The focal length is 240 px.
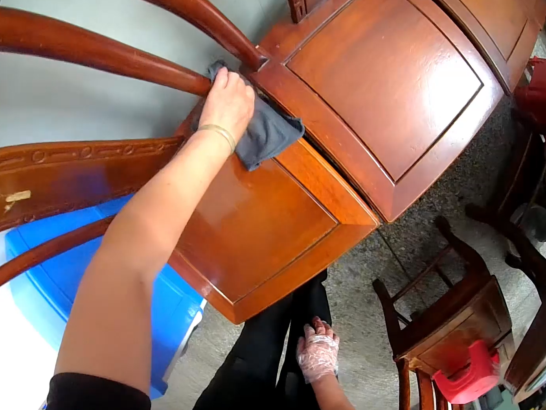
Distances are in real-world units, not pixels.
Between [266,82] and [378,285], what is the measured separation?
903 mm

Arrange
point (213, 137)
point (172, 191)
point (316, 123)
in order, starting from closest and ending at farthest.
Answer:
point (172, 191) → point (213, 137) → point (316, 123)

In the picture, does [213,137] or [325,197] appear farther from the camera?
[325,197]

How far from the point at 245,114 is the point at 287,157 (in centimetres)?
11.0

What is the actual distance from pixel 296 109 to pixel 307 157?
8.3 centimetres

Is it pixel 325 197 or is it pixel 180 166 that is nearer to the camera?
pixel 180 166

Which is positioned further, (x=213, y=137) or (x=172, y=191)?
(x=213, y=137)

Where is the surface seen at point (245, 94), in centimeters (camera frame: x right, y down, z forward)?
(-3.9, -16.8, 33.7)

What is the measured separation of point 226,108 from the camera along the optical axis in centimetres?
31.5

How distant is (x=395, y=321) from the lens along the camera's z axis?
2.301ft

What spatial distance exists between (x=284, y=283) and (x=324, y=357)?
0.191m

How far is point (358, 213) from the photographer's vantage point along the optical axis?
0.414 meters

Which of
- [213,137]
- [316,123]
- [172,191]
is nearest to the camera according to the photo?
[172,191]

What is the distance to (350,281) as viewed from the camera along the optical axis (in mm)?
963

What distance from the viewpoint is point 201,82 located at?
0.994 feet

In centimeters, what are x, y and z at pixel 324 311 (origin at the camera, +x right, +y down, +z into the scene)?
(15.8, 31.2, 65.5)

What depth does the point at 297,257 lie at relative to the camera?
46.4cm

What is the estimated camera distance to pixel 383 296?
2.713 feet

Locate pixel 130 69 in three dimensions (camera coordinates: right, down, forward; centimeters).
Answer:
(-14.0, -14.1, 18.4)

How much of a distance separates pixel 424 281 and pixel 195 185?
1079 mm

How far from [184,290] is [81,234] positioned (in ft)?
0.889

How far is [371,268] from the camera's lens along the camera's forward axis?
3.025 feet

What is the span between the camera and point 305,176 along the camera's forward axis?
40.7cm
